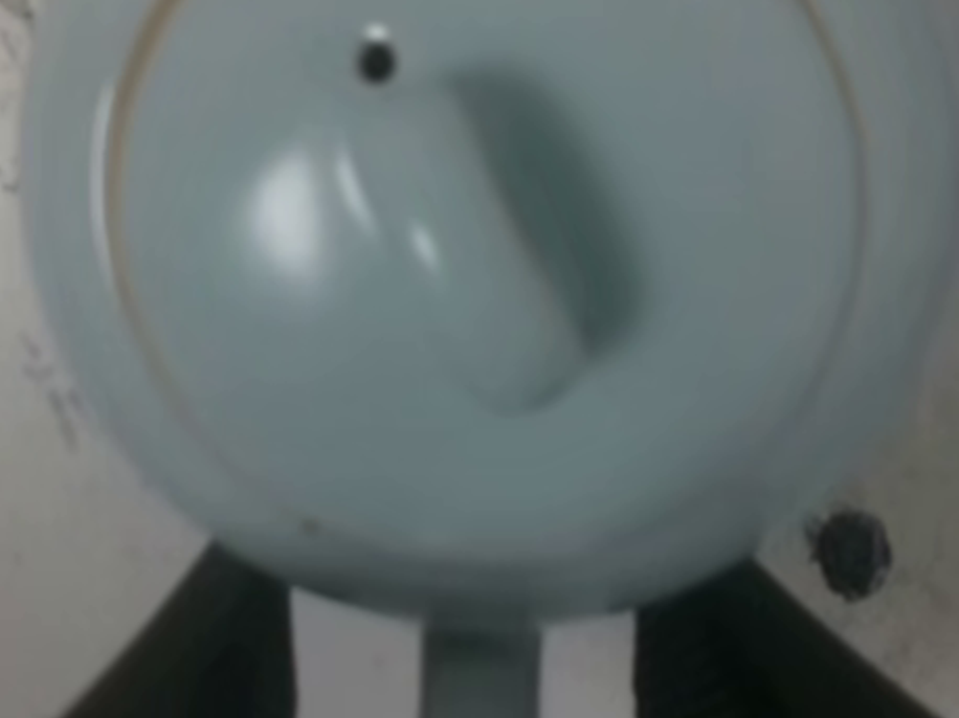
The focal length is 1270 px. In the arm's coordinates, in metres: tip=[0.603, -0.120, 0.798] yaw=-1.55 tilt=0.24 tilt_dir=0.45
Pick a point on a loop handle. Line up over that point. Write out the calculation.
Loop handle: at (482, 702)
Spot straight below the gripper: (433, 572)
Offset right in the image ≈ 0.005 m
Offset up in the image ≈ -0.002 m
Image right, in the arm's axes = (cos(yaw), sin(yaw)) = (cos(-1.55), sin(-1.55)) = (0.021, -1.000)
Image up, in the arm's axes = (-sin(yaw), cos(yaw)) = (1.000, 0.021)
Move = offset right · image right + offset up · image up = 0.005 · (0.021, -1.000) + (-0.002) · (1.000, 0.021) = (-0.002, -0.005) m
Goal = tip + move = (0.603, -0.120) + (-0.002, -0.005) = (0.601, -0.125) m
Length of the move = √((-0.002)² + (-0.005)²) = 0.005 m
Lined up before moving (within 0.02 m)? 0.005 < 0.02, so yes
